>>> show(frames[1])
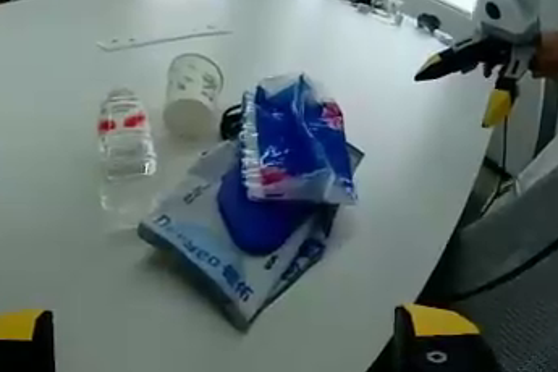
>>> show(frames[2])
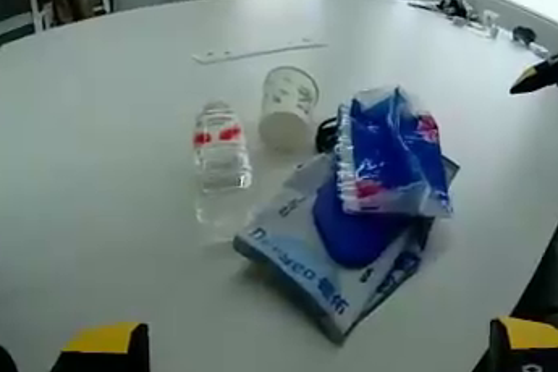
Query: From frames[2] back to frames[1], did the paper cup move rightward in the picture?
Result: no
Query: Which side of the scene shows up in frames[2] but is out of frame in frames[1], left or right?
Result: left
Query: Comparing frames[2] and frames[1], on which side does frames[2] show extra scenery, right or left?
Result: left
